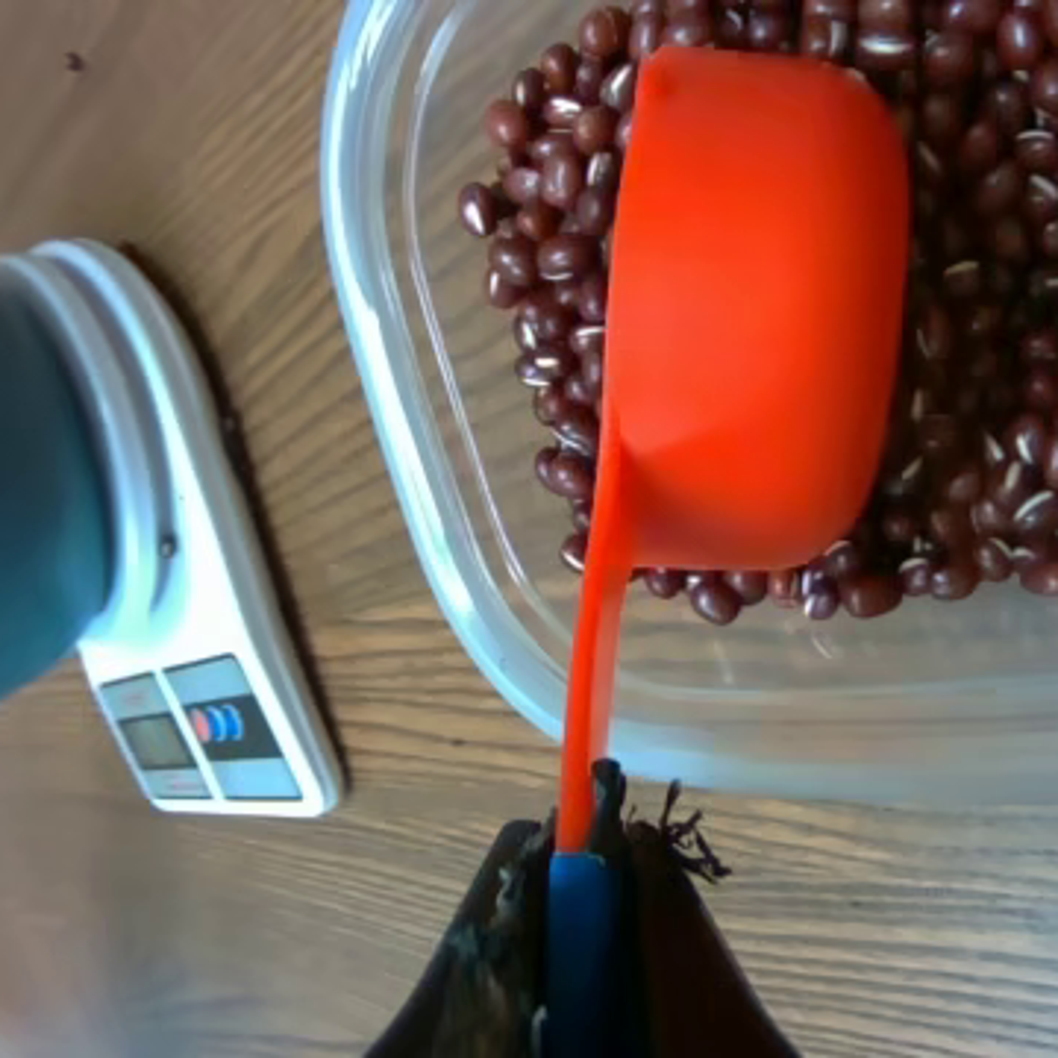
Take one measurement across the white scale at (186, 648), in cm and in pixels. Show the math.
Real size ~ 21.0 cm
Opposite edges: (52, 243), (243, 811)
Apparent size = sqrt((243 - 52)**2 + (811 - 243)**2) = 599 px
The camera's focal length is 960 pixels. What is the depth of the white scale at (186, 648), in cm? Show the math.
Depth = focal length * real size / apparent size = 960 * 21.0 / 599 = 33.7 cm
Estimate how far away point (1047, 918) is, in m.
0.17
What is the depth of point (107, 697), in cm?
40.1
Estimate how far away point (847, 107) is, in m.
0.10
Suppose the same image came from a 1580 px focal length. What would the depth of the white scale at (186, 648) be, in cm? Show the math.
Depth = focal length * real size / apparent size = 1580 * 21.0 / 599 = 55.4 cm
